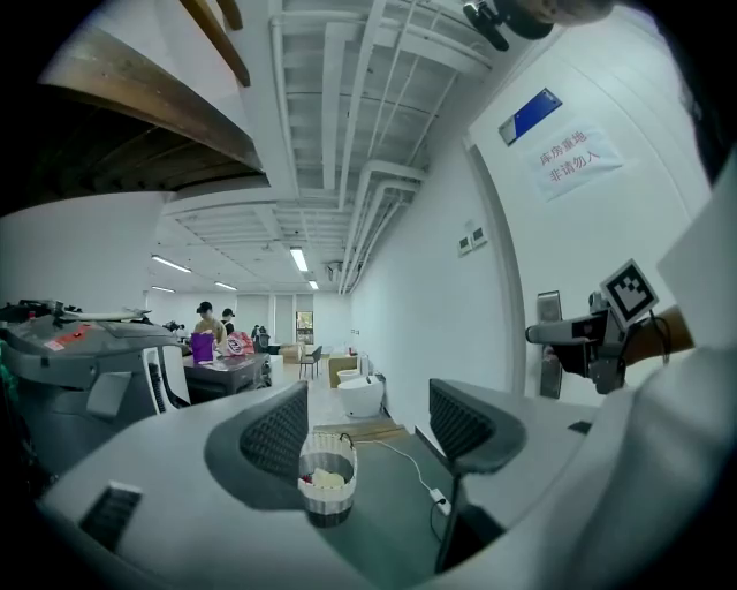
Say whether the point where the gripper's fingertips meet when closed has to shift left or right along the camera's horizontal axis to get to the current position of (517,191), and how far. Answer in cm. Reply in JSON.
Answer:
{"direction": "right", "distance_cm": 53.2}

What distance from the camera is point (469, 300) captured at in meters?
0.881

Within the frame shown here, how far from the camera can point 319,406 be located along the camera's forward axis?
2.541 m

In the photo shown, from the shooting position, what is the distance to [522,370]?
53.8 centimetres

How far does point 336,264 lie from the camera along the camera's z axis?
4.159m

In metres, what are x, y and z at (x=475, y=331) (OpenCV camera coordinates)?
(0.556, 0.188, 0.831)

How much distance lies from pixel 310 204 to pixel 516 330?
1.972 m

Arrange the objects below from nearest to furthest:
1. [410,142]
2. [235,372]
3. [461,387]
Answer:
[461,387]
[235,372]
[410,142]

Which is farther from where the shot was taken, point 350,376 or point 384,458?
point 350,376

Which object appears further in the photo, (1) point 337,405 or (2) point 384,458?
(1) point 337,405

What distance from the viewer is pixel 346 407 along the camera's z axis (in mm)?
2240

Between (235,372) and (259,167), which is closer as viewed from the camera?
(235,372)

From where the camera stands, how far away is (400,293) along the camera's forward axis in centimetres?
188.9

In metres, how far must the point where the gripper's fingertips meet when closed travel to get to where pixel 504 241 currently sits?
0.839

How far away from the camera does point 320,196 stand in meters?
1.640

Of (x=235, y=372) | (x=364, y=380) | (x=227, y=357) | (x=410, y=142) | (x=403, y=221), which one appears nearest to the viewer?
(x=235, y=372)

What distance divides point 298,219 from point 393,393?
2.750 metres

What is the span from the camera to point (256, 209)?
5.553ft

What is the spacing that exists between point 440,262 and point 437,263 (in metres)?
0.049

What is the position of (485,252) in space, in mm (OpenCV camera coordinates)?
(569, -212, 754)

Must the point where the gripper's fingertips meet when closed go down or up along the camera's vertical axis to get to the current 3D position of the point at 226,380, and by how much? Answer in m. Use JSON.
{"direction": "down", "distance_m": 0.374}

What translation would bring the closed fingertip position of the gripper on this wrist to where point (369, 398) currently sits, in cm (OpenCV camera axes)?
(-1.8, 136.6, 210.1)

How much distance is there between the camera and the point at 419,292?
4.792 ft

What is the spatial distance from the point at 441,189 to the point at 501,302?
877 millimetres

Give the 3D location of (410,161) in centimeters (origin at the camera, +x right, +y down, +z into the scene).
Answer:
(33.9, -111.8, 122.1)

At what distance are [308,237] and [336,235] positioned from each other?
602mm

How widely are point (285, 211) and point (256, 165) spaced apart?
3.869ft
